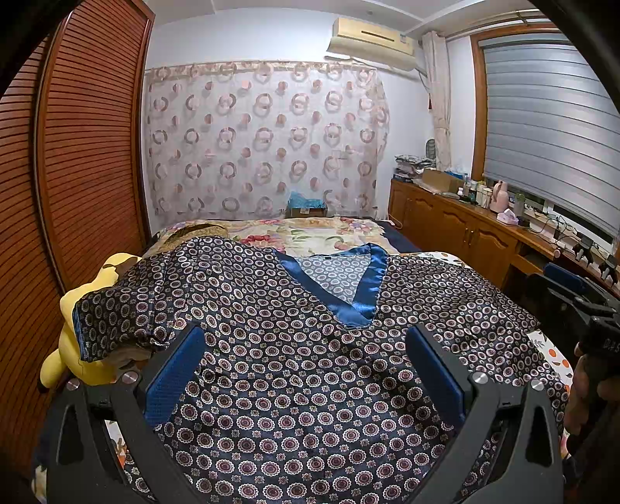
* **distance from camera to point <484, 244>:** 45.6 in
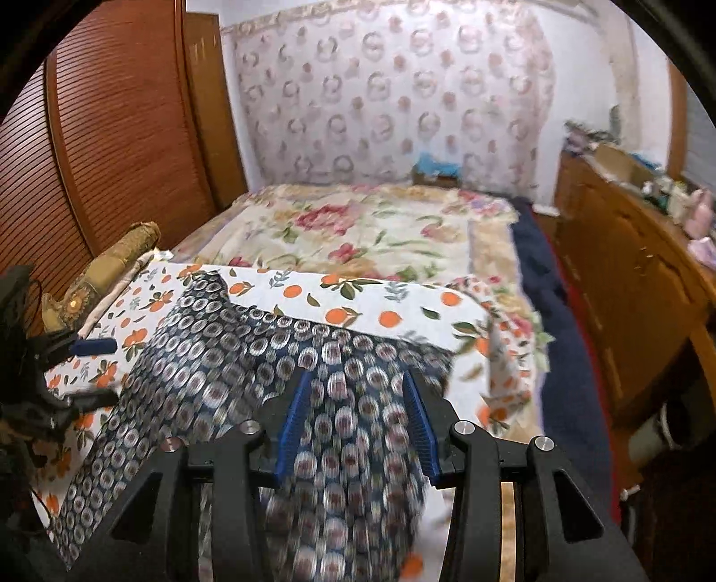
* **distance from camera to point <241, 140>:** 71.9 in
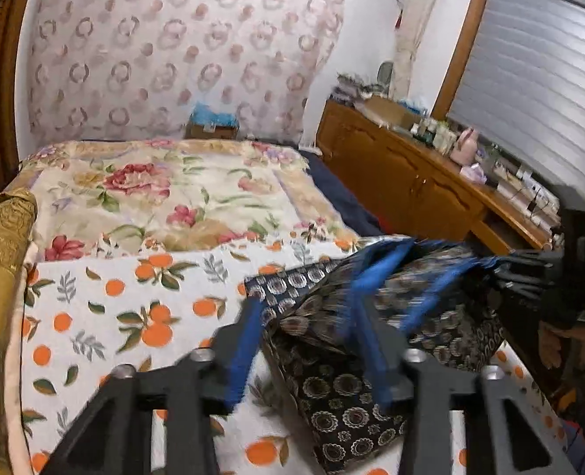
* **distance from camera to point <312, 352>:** 7.0 in
